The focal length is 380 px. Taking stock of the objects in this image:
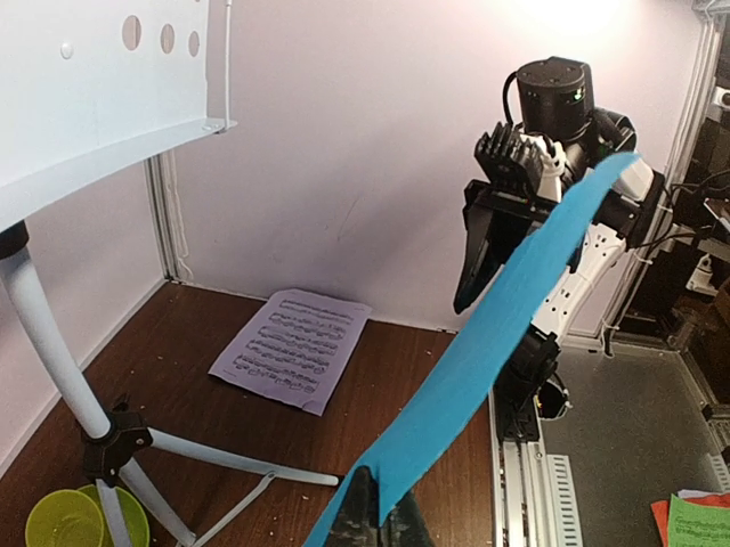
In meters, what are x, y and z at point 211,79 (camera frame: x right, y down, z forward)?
(-0.308, -0.388, 0.608)

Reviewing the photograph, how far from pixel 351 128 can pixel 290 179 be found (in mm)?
157

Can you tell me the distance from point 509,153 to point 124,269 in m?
0.766

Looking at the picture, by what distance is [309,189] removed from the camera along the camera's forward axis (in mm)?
704

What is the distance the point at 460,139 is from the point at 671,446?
67.5 cm

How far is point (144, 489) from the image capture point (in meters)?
0.241

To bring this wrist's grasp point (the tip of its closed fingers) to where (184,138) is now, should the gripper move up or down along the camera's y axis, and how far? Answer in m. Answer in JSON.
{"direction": "up", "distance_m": 0.132}

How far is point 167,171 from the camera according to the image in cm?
71.3

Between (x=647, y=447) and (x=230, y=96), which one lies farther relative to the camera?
(x=230, y=96)

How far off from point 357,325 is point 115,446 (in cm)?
55.9

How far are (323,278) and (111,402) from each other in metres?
0.484

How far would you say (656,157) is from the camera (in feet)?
1.785

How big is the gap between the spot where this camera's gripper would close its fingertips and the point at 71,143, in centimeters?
17.5

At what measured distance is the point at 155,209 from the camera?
74.4 cm

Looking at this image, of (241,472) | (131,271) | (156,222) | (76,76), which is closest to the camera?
(76,76)

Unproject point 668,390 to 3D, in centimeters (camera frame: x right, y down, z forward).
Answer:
(62.5, 22.3, 63.3)

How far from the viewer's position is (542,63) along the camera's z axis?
0.265m

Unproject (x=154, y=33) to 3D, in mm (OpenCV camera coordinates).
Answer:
(-127, -145, 163)

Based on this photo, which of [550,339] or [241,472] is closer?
[241,472]

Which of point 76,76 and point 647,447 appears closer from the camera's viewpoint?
point 76,76

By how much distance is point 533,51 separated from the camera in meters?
0.503

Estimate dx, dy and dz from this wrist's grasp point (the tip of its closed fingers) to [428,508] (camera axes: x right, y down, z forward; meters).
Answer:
(0.068, 0.238, 0.347)

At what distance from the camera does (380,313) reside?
32.55 inches

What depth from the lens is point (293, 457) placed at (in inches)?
19.20

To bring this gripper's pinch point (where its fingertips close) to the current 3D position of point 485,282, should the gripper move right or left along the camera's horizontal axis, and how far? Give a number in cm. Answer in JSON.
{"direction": "right", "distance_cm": 8.7}

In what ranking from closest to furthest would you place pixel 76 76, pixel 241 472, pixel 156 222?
pixel 76 76 → pixel 241 472 → pixel 156 222

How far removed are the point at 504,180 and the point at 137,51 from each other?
0.830 feet
